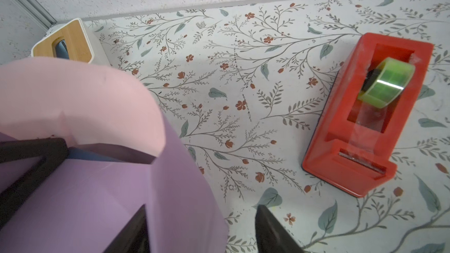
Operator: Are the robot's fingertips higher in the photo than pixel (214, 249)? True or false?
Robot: true
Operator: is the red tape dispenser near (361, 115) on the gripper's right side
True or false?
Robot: true
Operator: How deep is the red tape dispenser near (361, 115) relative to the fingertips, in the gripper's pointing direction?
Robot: 8.4cm
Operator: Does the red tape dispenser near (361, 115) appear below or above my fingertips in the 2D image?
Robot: above
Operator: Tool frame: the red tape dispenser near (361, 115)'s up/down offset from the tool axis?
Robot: 1.6cm up
